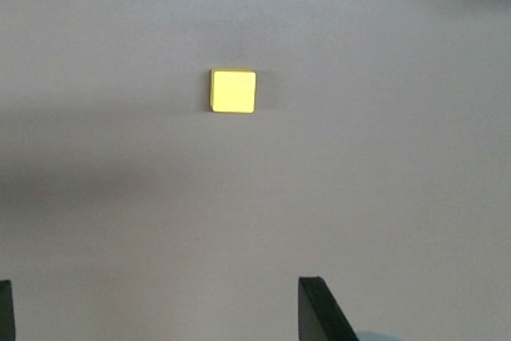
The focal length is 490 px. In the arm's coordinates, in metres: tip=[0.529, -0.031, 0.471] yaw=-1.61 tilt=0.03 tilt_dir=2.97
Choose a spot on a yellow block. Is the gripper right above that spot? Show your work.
Yellow block: at (231, 84)
Where the gripper would land: (178, 102)
Gap right in the picture: about 0.065 m
Gap up in the picture: about 0.028 m
Picture right, in the arm's axes = (cos(yaw), sin(yaw)) = (cos(-1.61), sin(-1.61)) = (-0.039, -0.999)
Picture up, in the arm's axes = (-sin(yaw), cos(yaw)) = (0.999, -0.039)
Move = gap right * picture right + gap up * picture up = 0.065 * (-0.039, -0.999) + 0.028 * (0.999, -0.039) = (0.025, -0.066) m
Target = tip + move = (0.529, -0.031) + (0.025, -0.066) = (0.554, -0.097) m
Distance to move = sqrt(0.025^2 + (-0.066)^2) = 0.071 m
Lined up (within 0.02 m)? 0.071 >= 0.02, so no
